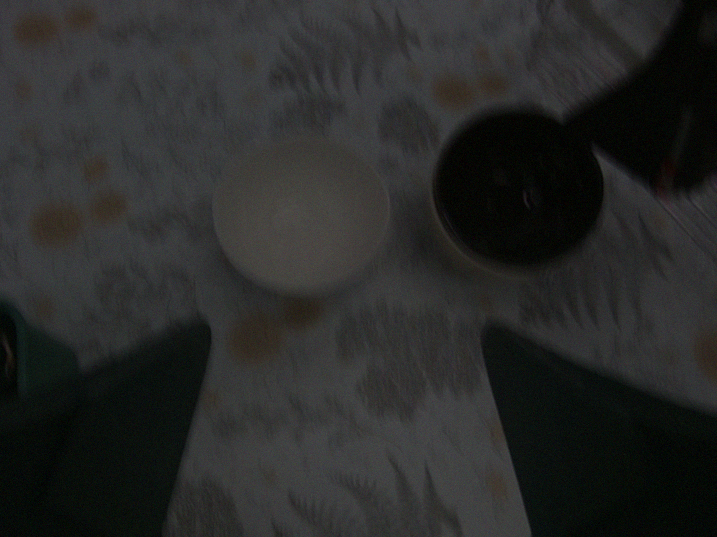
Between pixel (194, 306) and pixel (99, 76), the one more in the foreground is pixel (194, 306).
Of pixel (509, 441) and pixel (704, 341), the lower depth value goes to pixel (509, 441).
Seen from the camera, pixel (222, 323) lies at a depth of 34.4 centimetres.
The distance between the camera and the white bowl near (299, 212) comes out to 35.9 centimetres.
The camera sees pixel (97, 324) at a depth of 33.5 centimetres.
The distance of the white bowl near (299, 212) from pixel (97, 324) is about 17.0 centimetres.
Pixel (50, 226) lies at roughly 35.7 centimetres from the camera.
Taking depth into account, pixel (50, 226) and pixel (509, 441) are 37.2 centimetres apart.
